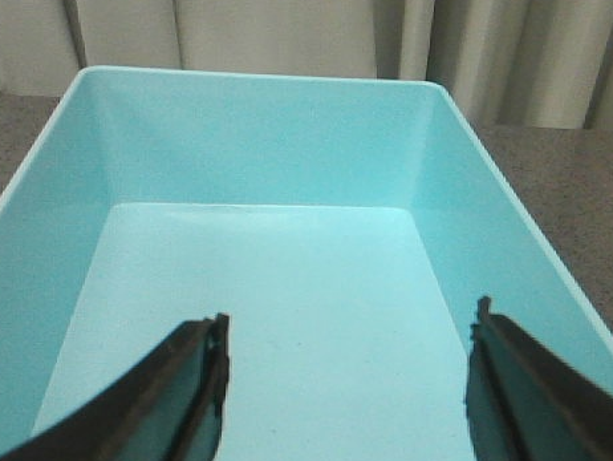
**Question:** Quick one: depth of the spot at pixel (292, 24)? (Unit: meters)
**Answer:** 0.592 m, roughly.

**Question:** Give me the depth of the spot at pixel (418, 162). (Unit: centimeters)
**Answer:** Around 46.5 cm.

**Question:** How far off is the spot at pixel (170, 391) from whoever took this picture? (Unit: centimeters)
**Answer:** The spot at pixel (170, 391) sits about 9.2 cm away.

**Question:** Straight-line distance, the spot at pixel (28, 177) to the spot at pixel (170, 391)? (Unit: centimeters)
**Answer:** 25.2 cm

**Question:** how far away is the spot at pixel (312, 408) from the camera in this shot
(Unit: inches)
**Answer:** The spot at pixel (312, 408) sits about 12.9 in away.

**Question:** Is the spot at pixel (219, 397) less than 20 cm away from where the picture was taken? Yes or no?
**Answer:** Yes.

